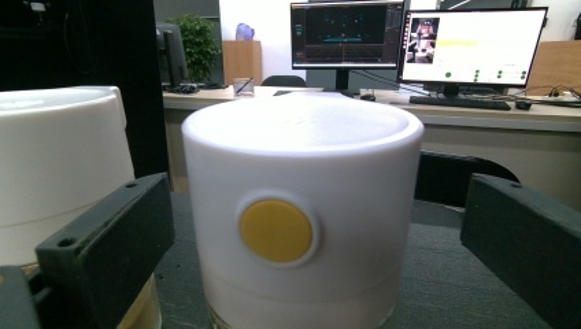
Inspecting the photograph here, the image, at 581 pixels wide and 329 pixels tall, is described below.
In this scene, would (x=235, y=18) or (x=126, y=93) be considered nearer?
(x=126, y=93)

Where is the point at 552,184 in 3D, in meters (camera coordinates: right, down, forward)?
(1.154, 0.093, 1.293)

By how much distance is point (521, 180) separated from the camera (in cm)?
132.2

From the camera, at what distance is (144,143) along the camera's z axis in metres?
1.363

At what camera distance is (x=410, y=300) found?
18.0 centimetres

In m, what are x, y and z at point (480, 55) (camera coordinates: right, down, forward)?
(0.913, -0.515, 1.412)

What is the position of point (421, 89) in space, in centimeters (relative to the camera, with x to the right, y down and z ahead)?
(74.9, -41.7, 168.5)

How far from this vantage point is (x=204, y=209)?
0.212ft

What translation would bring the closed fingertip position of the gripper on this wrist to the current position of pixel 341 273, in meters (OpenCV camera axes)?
(0.002, 0.016, -0.052)

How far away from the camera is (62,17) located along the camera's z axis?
48.88 inches

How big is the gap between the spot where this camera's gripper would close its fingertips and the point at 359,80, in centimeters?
186.8

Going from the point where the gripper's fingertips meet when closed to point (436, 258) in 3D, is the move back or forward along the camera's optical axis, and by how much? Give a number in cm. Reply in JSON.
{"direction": "forward", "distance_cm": 10.3}

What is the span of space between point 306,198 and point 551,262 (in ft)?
0.191

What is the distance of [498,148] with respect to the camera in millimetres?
1307

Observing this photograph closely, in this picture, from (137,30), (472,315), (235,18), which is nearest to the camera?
(472,315)

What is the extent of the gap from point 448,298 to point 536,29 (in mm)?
1668

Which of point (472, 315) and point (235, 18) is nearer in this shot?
point (472, 315)

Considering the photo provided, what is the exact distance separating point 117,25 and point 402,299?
1466mm

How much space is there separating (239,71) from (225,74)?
24.4 centimetres

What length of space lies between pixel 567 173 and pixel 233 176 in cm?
170.2

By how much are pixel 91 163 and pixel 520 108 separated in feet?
5.391

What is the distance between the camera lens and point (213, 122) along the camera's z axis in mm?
70

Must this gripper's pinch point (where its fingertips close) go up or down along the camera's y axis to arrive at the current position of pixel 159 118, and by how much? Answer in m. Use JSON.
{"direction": "up", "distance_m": 0.207}

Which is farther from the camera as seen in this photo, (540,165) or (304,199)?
(540,165)

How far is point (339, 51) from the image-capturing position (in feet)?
5.403

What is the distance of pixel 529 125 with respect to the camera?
1234 mm

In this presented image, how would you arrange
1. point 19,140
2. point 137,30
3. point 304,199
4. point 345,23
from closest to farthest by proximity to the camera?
1. point 304,199
2. point 19,140
3. point 137,30
4. point 345,23
